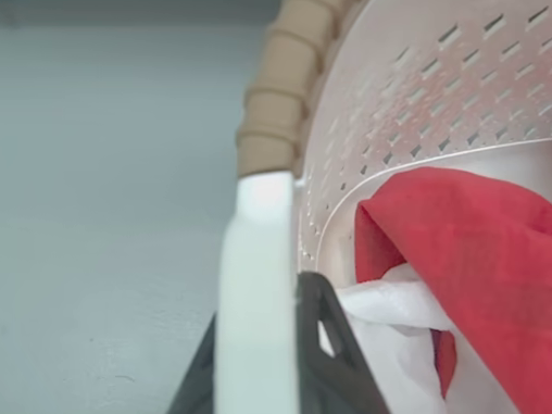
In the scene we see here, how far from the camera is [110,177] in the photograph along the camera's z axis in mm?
296

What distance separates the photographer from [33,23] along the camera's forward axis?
0.314 metres

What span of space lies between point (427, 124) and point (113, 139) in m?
0.180

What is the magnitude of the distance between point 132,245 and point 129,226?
10 mm

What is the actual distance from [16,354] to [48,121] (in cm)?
13.0

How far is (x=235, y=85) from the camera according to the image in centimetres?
31.2

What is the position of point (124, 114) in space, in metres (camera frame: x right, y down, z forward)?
(-0.085, -0.052, 0.305)

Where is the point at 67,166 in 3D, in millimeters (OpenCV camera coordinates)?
(-115, -22, 296)

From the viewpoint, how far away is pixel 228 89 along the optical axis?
31.1 centimetres

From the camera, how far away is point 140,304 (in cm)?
28.0

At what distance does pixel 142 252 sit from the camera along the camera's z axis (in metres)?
0.287

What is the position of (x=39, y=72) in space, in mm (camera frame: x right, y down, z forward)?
(-134, -76, 307)

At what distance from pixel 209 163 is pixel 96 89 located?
7.7 cm

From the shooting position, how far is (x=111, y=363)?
27.2 centimetres

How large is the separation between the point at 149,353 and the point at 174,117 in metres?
0.132

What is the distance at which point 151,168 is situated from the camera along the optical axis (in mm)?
298

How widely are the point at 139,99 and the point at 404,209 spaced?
7.29 inches

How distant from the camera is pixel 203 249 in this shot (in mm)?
290
